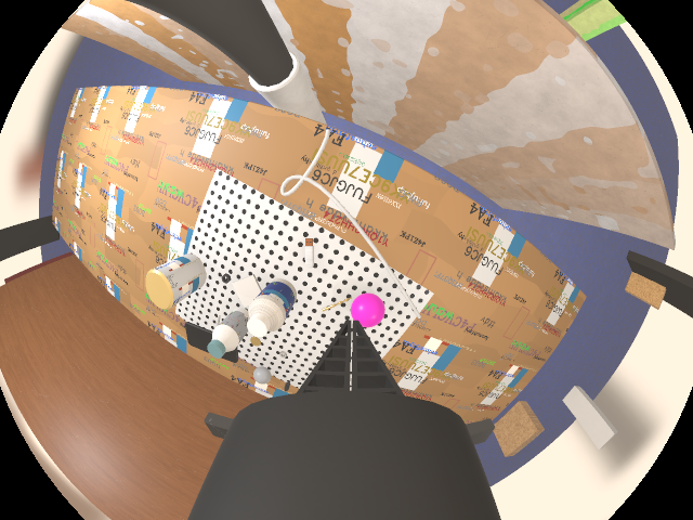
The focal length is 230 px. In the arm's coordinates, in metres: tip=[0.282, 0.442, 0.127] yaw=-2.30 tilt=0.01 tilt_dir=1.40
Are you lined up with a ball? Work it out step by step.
Ball: at (367, 310)
Going straight down, the gripper lands at: (354, 249)
Gap right in the image: about 0.021 m
Gap up in the image: about -0.081 m
Image right, in the arm's axes = (cos(yaw), sin(yaw)) = (cos(-2.30), sin(-2.30)) = (-0.666, -0.746)
Image up, in the arm's axes = (-sin(yaw), cos(yaw)) = (0.746, -0.666)
Move = gap right * image right + gap up * image up = 0.021 * (-0.666, -0.746) + (-0.081) * (0.746, -0.666) = (-0.074, 0.038) m
Goal = tip + move = (0.282, 0.442) + (-0.074, 0.038) = (0.208, 0.480) m
Length of the move = sqrt((-0.074)^2 + 0.038^2) = 0.083 m
Lined up (within 0.02 m)? 0.083 >= 0.02, so no
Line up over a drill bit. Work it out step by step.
Drill bit: at (335, 304)
Going straight down, the gripper lands at: (354, 249)
Gap right in the image: about -0.032 m
Gap up in the image: about -0.097 m
Image right, in the arm's axes = (cos(yaw), sin(yaw)) = (cos(-2.30), sin(-2.30)) = (-0.666, -0.746)
Image up, in the arm's axes = (-sin(yaw), cos(yaw)) = (0.746, -0.666)
Move = gap right * image right + gap up * image up = -0.032 * (-0.666, -0.746) + (-0.097) * (0.746, -0.666) = (-0.051, 0.088) m
Goal = tip + move = (0.282, 0.442) + (-0.051, 0.088) = (0.231, 0.530) m
Length of the move = sqrt((-0.051)^2 + 0.088^2) = 0.102 m
Lined up to begin with (within 0.02 m)? 0.102 >= 0.02, so no
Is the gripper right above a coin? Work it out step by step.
Coin: at (256, 341)
Going straight down, the gripper lands at: (354, 249)
Gap right in the image: about -0.199 m
Gap up in the image: about -0.196 m
Image right, in the arm's axes = (cos(yaw), sin(yaw)) = (cos(-2.30), sin(-2.30)) = (-0.666, -0.746)
Image up, in the arm's axes = (-sin(yaw), cos(yaw)) = (0.746, -0.666)
Move = gap right * image right + gap up * image up = -0.199 * (-0.666, -0.746) + (-0.196) * (0.746, -0.666) = (-0.014, 0.279) m
Goal = tip + move = (0.282, 0.442) + (-0.014, 0.279) = (0.268, 0.721) m
Length of the move = sqrt((-0.014)^2 + 0.279^2) = 0.279 m
Lined up (within 0.02 m)? 0.279 >= 0.02, so no
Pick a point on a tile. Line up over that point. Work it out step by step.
Tile: at (247, 289)
Going straight down, the gripper lands at: (354, 249)
Gap right in the image: about -0.195 m
Gap up in the image: about -0.075 m
Image right, in the arm's axes = (cos(yaw), sin(yaw)) = (cos(-2.30), sin(-2.30)) = (-0.666, -0.746)
Image up, in the arm's axes = (-sin(yaw), cos(yaw)) = (0.746, -0.666)
Move = gap right * image right + gap up * image up = -0.195 * (-0.666, -0.746) + (-0.075) * (0.746, -0.666) = (0.074, 0.195) m
Goal = tip + move = (0.282, 0.442) + (0.074, 0.195) = (0.356, 0.637) m
Length of the move = sqrt(0.074^2 + 0.195^2) = 0.209 m
Lined up to begin with (within 0.02 m)? 0.209 >= 0.02, so no
